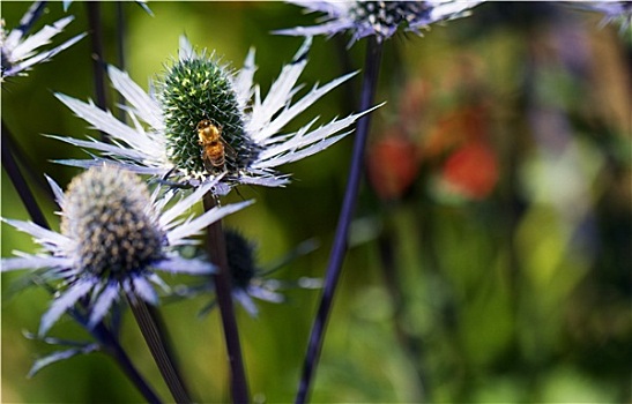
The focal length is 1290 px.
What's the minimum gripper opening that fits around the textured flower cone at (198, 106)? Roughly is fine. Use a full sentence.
From the image, the width of the textured flower cone at (198, 106) is estimated at 2 cm.

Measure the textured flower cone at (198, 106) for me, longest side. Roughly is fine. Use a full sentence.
The overall length of the textured flower cone at (198, 106) works out to 3 cm.

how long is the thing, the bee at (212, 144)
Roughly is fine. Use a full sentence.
The true length of the bee at (212, 144), not its pixel size, is 1 cm.

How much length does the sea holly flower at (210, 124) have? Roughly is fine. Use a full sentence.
The span of the sea holly flower at (210, 124) along its longest direction is 8 cm.

